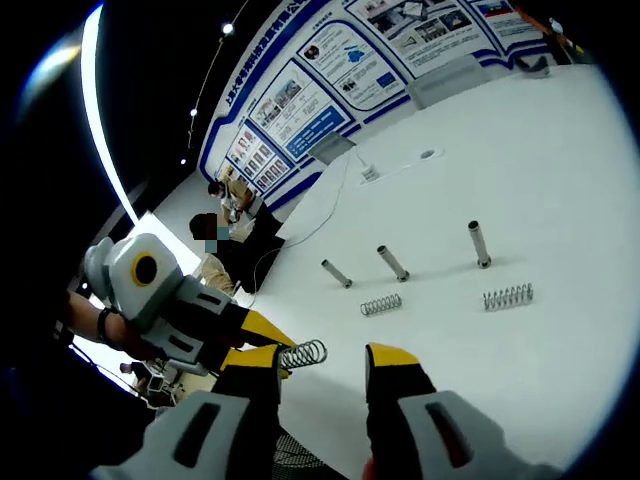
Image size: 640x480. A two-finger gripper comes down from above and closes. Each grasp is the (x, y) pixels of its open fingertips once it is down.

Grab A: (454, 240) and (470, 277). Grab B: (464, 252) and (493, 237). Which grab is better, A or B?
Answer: B

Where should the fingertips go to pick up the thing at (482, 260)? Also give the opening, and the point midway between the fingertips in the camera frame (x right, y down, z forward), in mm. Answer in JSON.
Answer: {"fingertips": [[475, 263], [485, 231]], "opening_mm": 40, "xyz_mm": [153, -1, 164]}

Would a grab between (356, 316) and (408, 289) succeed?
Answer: No

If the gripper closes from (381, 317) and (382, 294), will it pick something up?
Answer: Yes

